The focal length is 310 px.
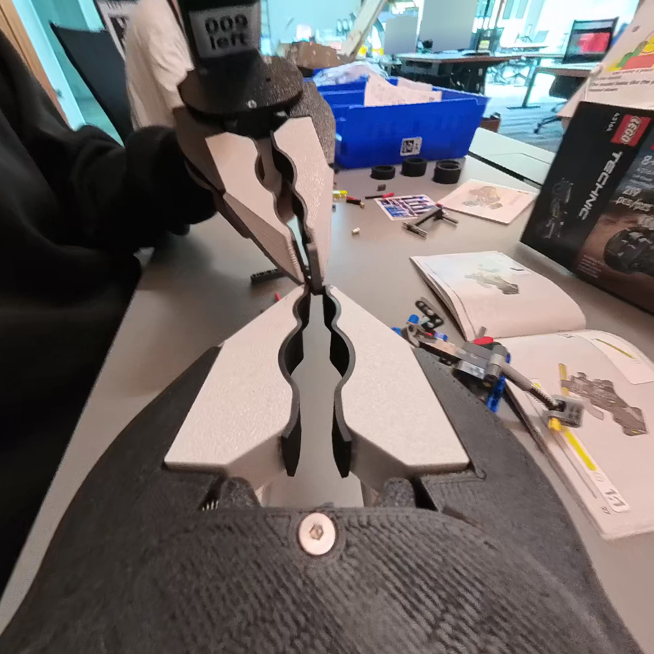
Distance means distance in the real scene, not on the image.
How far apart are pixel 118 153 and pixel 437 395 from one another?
1.164 feet

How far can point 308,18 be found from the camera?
4.408m

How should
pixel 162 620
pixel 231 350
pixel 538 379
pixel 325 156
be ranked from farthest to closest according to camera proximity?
pixel 538 379
pixel 325 156
pixel 231 350
pixel 162 620

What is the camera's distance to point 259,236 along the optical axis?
158 mm

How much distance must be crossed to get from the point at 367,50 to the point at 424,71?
1770mm

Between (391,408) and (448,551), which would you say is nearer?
(448,551)

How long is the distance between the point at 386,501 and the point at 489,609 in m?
0.019

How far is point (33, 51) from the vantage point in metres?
0.658

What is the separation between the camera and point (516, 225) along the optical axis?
41.7cm

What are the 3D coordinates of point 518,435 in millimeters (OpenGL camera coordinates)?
(118, -67, -201)

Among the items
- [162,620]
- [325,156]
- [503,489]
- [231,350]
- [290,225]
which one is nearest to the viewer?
[162,620]

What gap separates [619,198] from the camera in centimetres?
27.5

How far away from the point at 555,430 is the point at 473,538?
0.175 metres

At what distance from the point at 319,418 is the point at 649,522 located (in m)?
0.176

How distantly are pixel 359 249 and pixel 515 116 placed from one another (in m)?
5.259

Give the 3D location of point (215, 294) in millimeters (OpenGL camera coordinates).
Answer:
(-111, 33, -305)

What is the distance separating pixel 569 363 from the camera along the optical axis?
22.7 cm

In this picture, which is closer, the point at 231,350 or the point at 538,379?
the point at 231,350

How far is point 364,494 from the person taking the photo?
0.566 feet

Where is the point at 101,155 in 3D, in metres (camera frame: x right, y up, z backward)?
(-0.220, 0.167, -0.290)

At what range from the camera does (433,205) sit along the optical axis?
1.523 ft

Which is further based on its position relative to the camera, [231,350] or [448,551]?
[231,350]

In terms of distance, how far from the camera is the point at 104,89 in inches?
43.79
